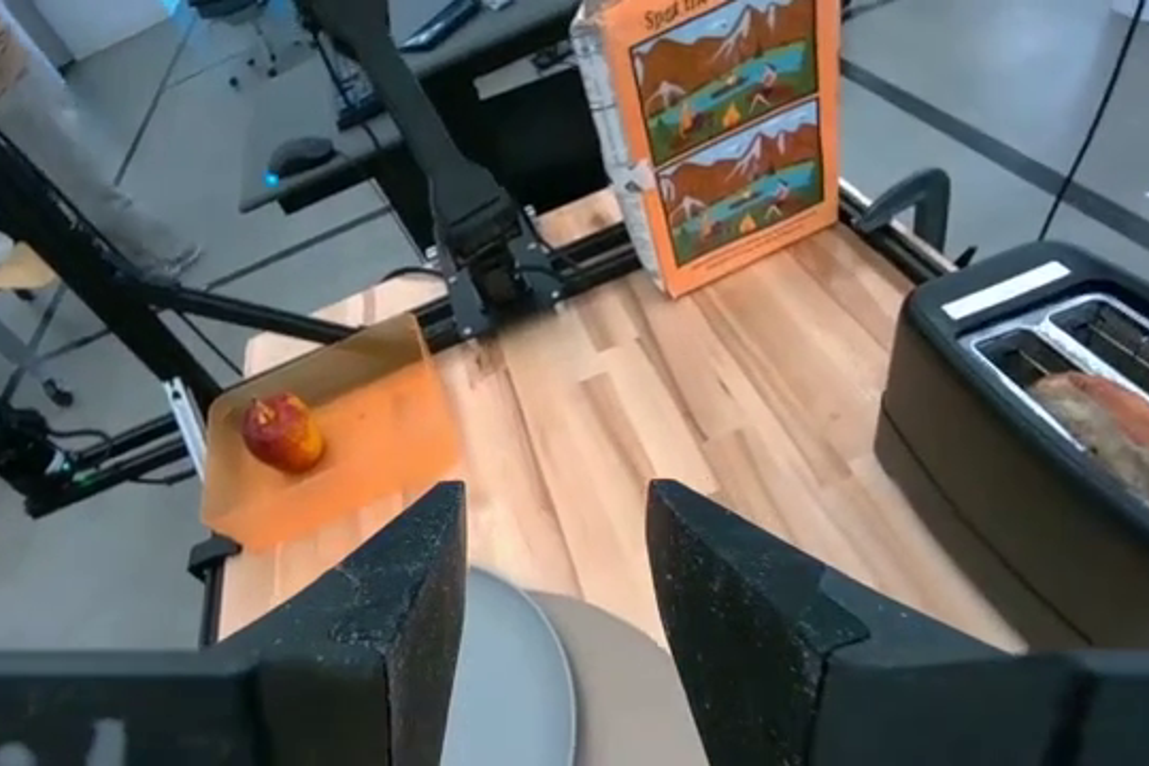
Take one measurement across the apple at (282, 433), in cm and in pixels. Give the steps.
Real size ≈ 6.7 cm
Edges: (250, 450), (311, 419)
Apparent size = √((311 − 250)² + (450 − 419)²) = 68 px
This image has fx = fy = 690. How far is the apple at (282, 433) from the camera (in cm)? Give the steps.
Depth = focal length × real size ÷ apparent size = 690 × 6.7 ÷ 68 = 68.0 cm
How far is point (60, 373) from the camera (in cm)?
283.8
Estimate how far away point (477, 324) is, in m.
0.783
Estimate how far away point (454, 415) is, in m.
0.730
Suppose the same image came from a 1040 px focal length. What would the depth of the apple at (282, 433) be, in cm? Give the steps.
Depth = focal length × real size ÷ apparent size = 1040 × 6.7 ÷ 68 = 102.5 cm
